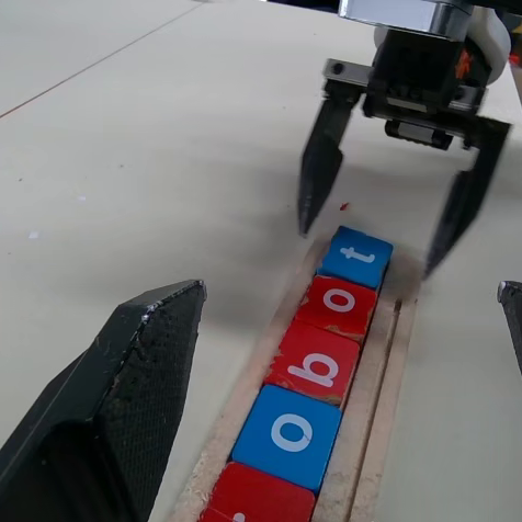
**Checking: how far is the blue block at pixel <285, 441> from my camera right now (cm)?**
13.7

**Measure the width of the blue block at pixel <285, 441> from the image. (Unit: cm)**
2.8

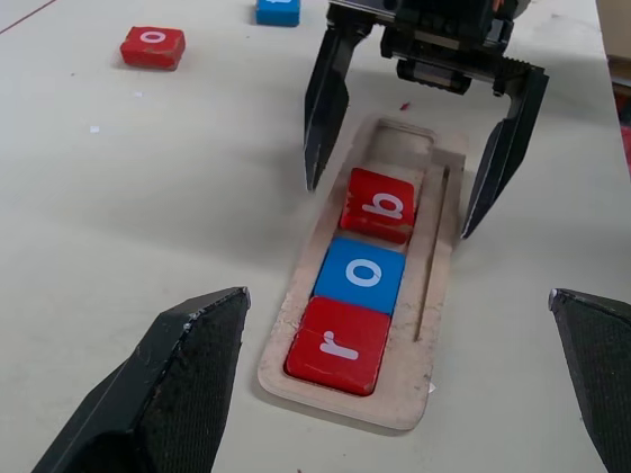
**Checking: how far is the blue block at pixel <361, 275> from my camera right now (cm)?**
16.4

**Measure the width of the wooden tray from the image. (Unit: cm)**
5.8

